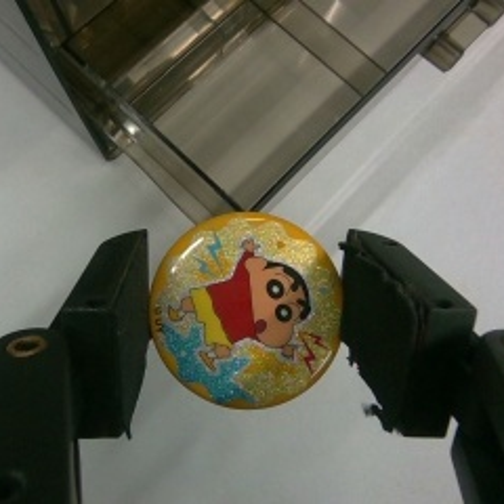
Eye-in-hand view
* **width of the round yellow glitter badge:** 3.7 cm
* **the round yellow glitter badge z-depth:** 8.9 cm
